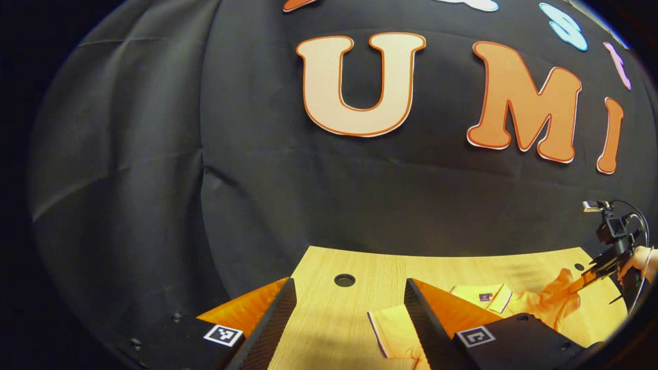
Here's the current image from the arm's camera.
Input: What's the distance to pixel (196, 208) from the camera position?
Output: 55.9 centimetres.
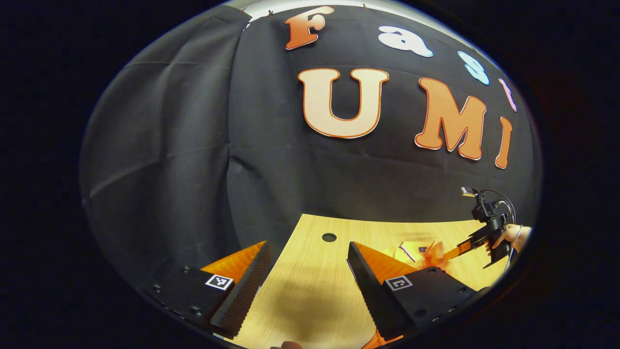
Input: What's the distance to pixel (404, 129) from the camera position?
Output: 45.2 centimetres.
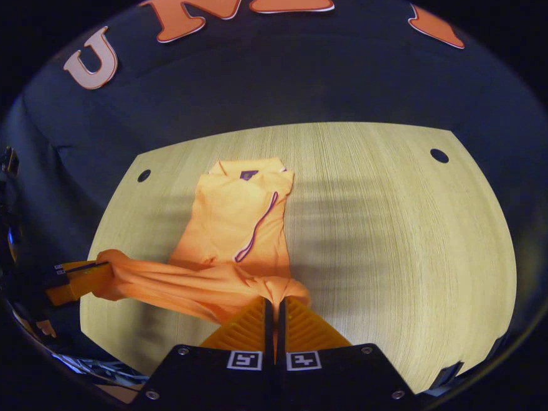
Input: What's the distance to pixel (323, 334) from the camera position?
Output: 8.6 centimetres.
